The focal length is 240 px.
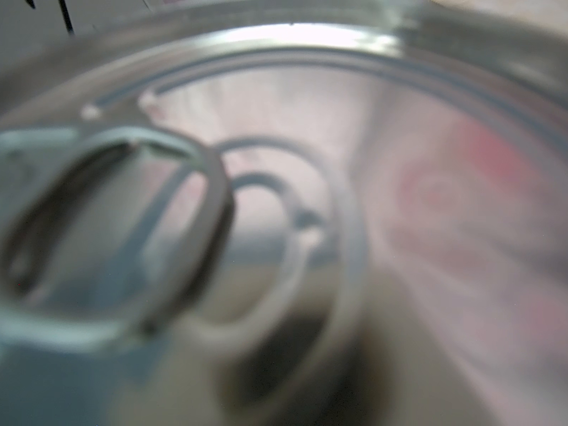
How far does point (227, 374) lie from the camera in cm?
7.1

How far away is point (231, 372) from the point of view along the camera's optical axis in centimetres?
7.2

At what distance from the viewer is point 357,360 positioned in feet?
0.240

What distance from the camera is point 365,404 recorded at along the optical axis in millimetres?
63

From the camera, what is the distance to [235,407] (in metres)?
0.067

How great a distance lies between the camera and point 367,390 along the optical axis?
63 millimetres

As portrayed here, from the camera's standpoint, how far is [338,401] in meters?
0.105

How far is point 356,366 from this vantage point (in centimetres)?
7.1

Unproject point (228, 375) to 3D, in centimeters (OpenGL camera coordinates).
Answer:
(-1.6, -4.3, -7.1)

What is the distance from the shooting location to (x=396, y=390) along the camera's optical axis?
0.334 ft
